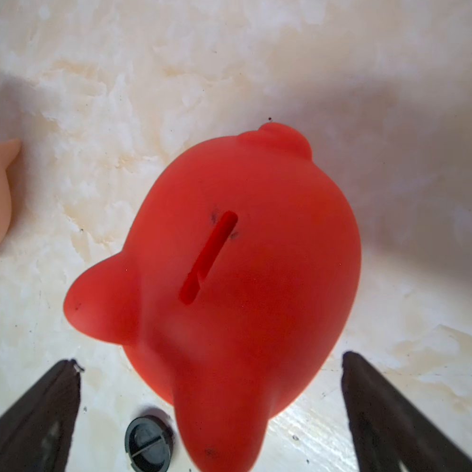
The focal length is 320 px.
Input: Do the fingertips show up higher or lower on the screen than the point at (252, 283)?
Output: lower
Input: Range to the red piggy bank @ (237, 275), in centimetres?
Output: 9.9
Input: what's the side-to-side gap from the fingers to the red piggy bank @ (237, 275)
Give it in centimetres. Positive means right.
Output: +0.8
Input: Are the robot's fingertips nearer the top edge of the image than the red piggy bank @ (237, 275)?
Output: no
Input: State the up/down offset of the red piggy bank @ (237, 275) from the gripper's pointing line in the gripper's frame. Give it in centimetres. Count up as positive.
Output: +2.3
